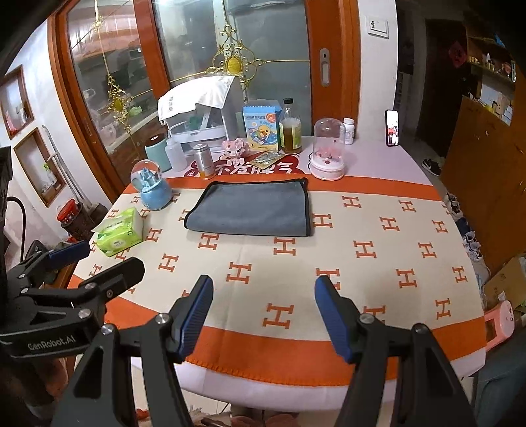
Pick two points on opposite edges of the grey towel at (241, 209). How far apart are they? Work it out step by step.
Actual size ~ 30.0 cm
Opposite edges: (189, 212), (309, 207)
Size in the image = sqrt((309 - 189)**2 + (212 - 207)**2) = 120 px
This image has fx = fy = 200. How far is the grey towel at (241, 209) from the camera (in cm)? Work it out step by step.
Distance from the camera = focal length * actual size / size in the image = 200 * 30.0 / 120 = 50.0 cm
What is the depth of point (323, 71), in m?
0.575
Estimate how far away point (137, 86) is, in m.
0.688
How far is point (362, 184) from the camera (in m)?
0.531
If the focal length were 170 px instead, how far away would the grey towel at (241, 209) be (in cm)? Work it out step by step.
Distance from the camera = focal length * actual size / size in the image = 170 * 30.0 / 120 = 42.5 cm
